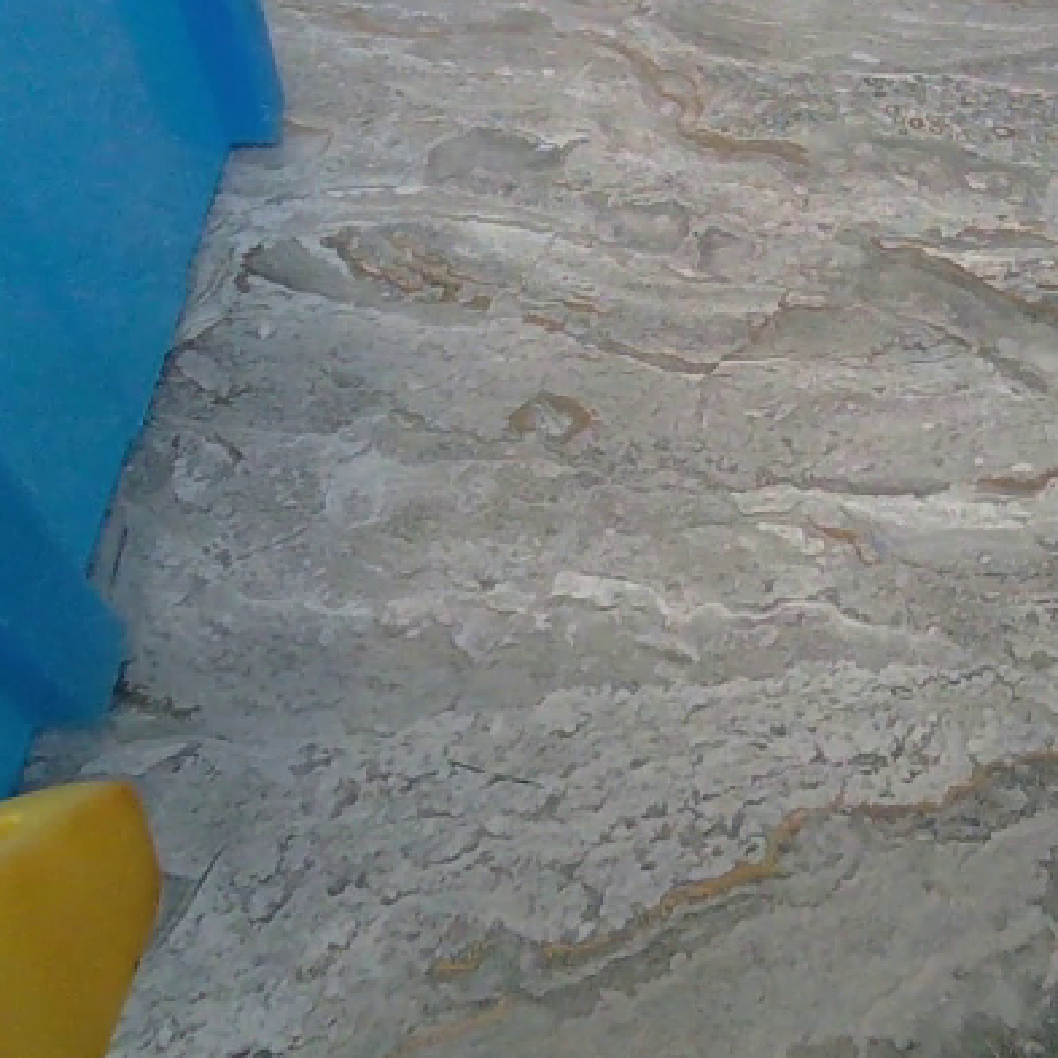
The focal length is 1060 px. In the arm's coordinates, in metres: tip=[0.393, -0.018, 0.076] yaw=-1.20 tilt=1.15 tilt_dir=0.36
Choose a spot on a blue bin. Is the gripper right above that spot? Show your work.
Blue bin: at (33, 52)
Where the gripper would land: (662, 987)
Gap right in the picture ≈ -0.089 m
Gap up in the picture ≈ 0.102 m
Picture right, in the arm's axes = (cos(yaw), sin(yaw)) = (cos(-1.20), sin(-1.20)) = (0.362, -0.932)
Picture up, in the arm's axes = (-sin(yaw), cos(yaw)) = (0.932, 0.362)
Move = gap right × picture right + gap up × picture up = -0.089 × (0.362, -0.932) + 0.102 × (0.932, 0.362) = (0.063, 0.120) m
New position = tip + move = (0.393, -0.018) + (0.063, 0.120) = (0.456, 0.102) m
Distance to move = √(0.063² + 0.120²) = 0.136 m
Lined up (within 0.02 m)? 0.136 ≥ 0.02, so no
